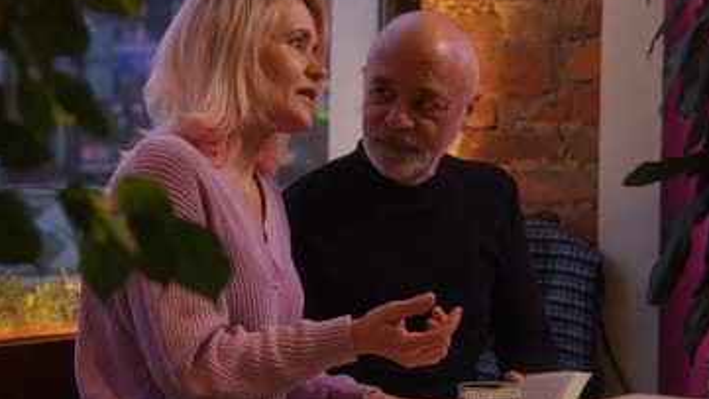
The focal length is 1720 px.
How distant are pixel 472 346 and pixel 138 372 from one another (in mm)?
959

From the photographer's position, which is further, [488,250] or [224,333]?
[488,250]

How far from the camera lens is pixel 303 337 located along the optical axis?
258cm

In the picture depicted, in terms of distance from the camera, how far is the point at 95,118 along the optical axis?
2.12 feet

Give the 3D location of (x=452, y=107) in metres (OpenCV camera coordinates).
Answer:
(0.19, -0.18, 3.43)

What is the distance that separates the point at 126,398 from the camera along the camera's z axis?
262 centimetres

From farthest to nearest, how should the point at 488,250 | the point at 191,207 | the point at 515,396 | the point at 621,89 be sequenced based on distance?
the point at 621,89, the point at 488,250, the point at 191,207, the point at 515,396

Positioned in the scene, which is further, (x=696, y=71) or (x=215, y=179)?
(x=696, y=71)

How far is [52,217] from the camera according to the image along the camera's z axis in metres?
3.43

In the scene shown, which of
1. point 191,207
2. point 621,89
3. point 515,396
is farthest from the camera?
point 621,89

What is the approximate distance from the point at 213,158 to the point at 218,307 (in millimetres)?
294

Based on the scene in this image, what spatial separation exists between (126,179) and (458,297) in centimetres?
276

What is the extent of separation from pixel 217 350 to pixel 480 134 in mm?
2224

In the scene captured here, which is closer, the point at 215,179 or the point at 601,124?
the point at 215,179

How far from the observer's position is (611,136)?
442cm

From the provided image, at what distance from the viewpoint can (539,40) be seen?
4555 millimetres

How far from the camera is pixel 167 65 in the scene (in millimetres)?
2875

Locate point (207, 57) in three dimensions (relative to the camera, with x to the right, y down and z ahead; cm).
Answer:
(-24, -24, 286)

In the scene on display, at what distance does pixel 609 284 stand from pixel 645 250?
131mm

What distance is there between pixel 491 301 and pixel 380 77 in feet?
1.68

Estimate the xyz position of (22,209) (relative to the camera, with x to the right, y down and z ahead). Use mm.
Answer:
(-113, 3, 585)

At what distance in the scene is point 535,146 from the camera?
456cm

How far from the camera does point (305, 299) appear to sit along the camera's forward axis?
10.8 ft
